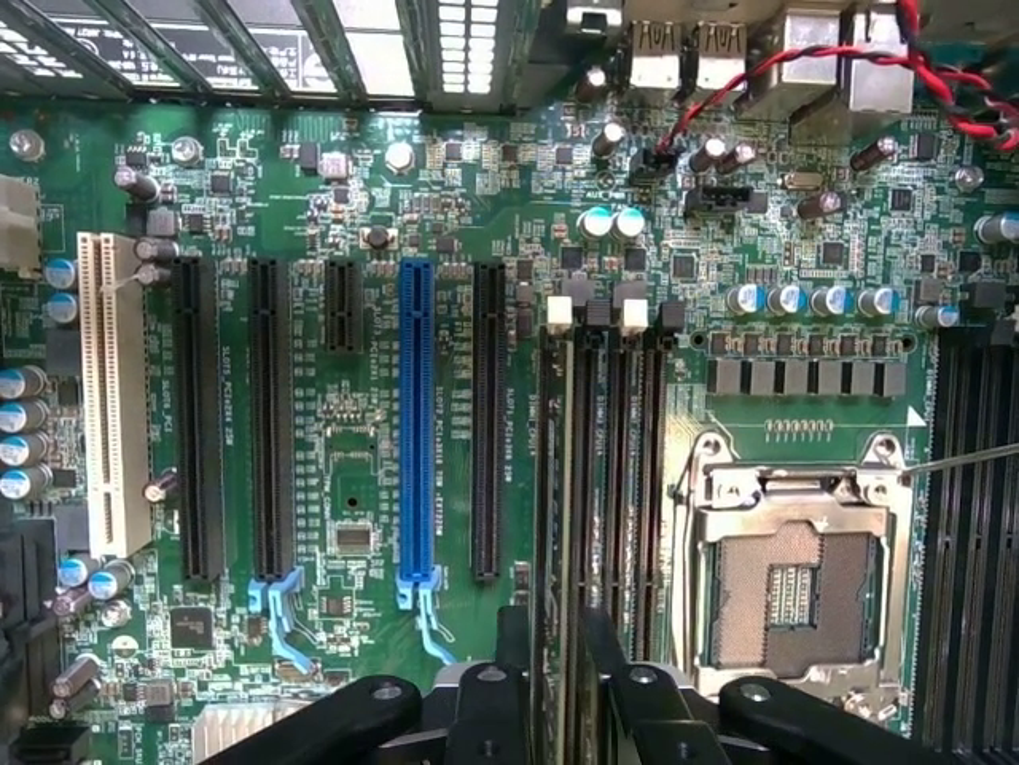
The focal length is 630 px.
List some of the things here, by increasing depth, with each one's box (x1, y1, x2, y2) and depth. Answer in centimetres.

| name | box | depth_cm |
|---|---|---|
| white PCI slot | [78, 233, 153, 556] | 16.5 |
| cylindrical capacitor | [43, 258, 78, 290] | 16.8 |
| cylindrical capacitor | [113, 166, 159, 202] | 16.9 |
| cylindrical capacitor | [592, 121, 626, 158] | 17.2 |
| cylindrical capacitor | [716, 142, 756, 175] | 17.4 |
| black PCIe slot | [172, 258, 224, 582] | 17.4 |
| black RAM slot | [471, 263, 506, 582] | 17.5 |
| cylindrical capacitor | [88, 559, 134, 601] | 17.6 |
| cylindrical capacitor | [850, 135, 898, 172] | 17.7 |
| cylindrical capacitor | [796, 191, 842, 220] | 17.9 |
| black PCIe slot | [248, 260, 295, 582] | 17.9 |
| cylindrical capacitor | [51, 653, 100, 700] | 18.2 |
| cylindrical capacitor | [810, 285, 847, 317] | 18.4 |
| cylindrical capacitor | [857, 287, 896, 319] | 18.4 |
| cylindrical capacitor | [974, 212, 1019, 244] | 18.7 |
| cylindrical capacitor | [914, 306, 960, 330] | 19.1 |

